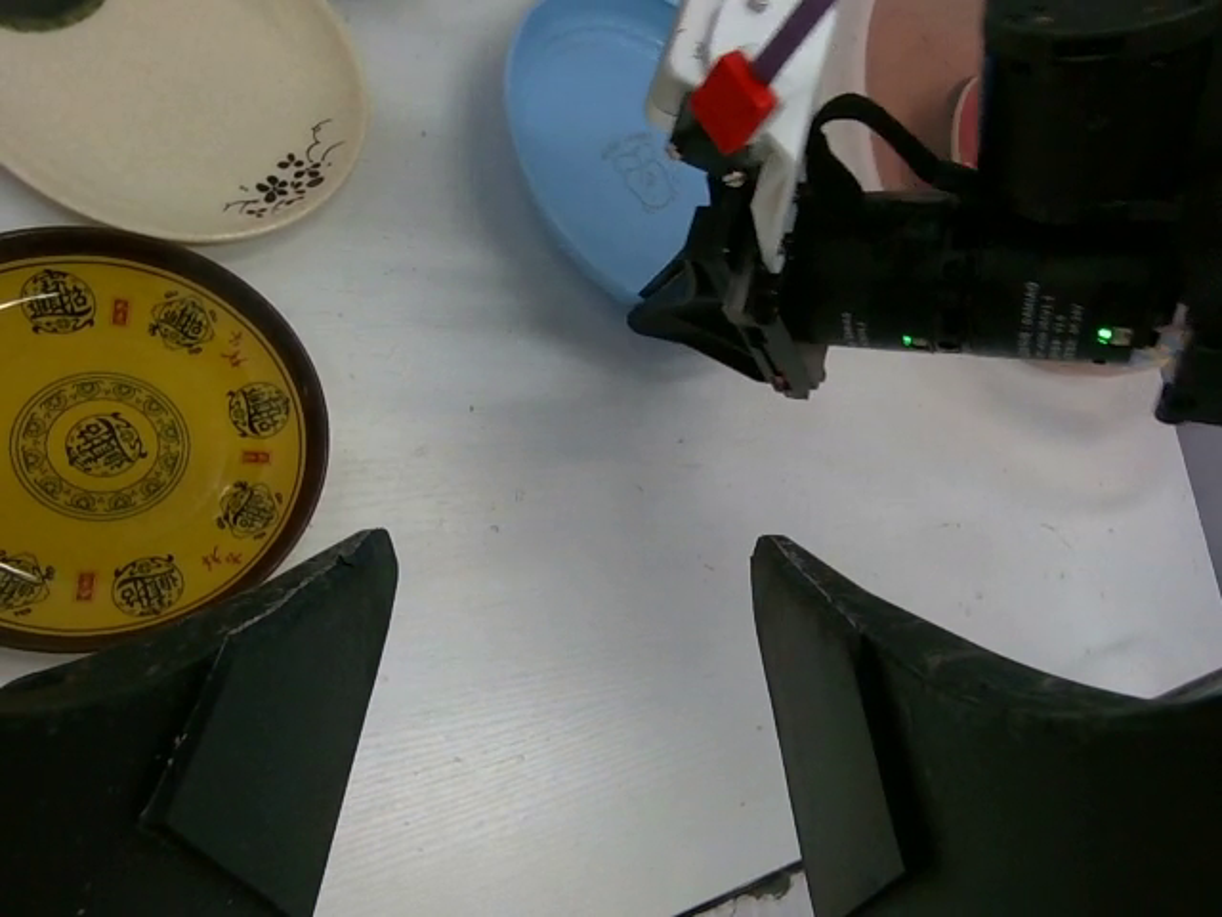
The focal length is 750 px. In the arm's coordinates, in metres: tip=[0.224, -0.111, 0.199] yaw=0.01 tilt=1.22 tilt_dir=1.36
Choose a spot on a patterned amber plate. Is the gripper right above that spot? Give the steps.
Patterned amber plate: pixel (163, 411)
Where the gripper would land: (358, 611)
Gap right in the image ≈ -0.079 m
Gap up in the image ≈ 0.070 m
Image right, in the arm's axes = (cos(yaw), sin(yaw)) = (cos(0.01), sin(0.01)) = (1.000, 0.010)
Image up, in the arm's axes = (-sin(yaw), cos(yaw)) = (-0.010, 1.000)
Move = gap right × image right + gap up × image up = -0.079 × (1.000, 0.010) + 0.070 × (-0.010, 1.000) = (-0.080, 0.069) m
Target = tip + move = (0.224, -0.111) + (-0.080, 0.069) = (0.144, -0.042) m
Distance to move = √((-0.080)² + 0.069²) = 0.106 m
Lined up (within 0.02 m)? 0.106 ≥ 0.02, so no
